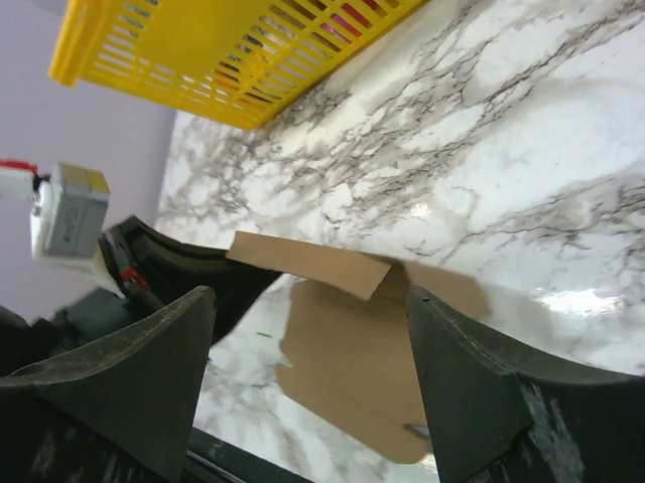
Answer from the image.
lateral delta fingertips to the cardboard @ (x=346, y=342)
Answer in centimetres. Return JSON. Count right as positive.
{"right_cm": 2.5}

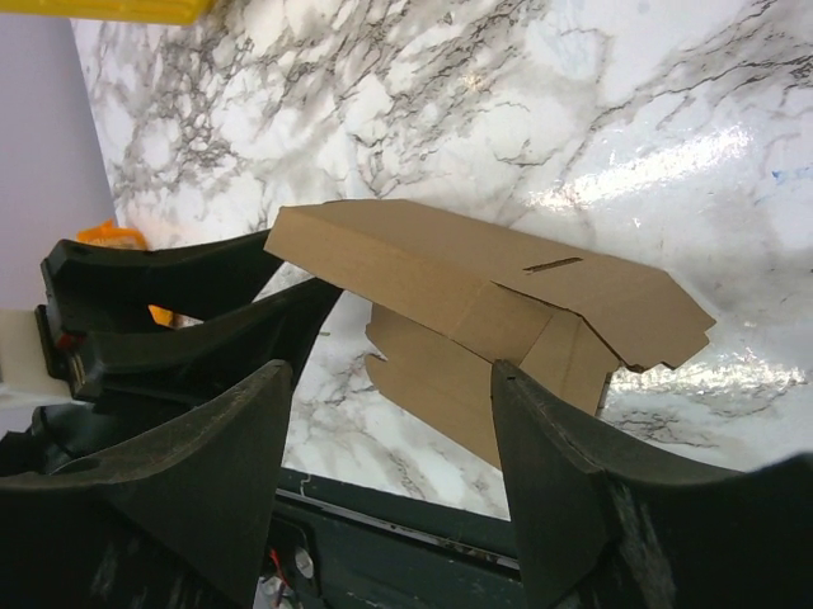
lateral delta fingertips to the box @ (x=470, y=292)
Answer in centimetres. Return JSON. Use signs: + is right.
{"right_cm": 2.6}

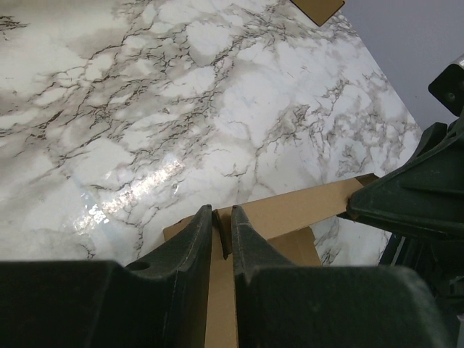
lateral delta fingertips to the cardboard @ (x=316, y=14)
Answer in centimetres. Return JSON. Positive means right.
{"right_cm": 14.2}

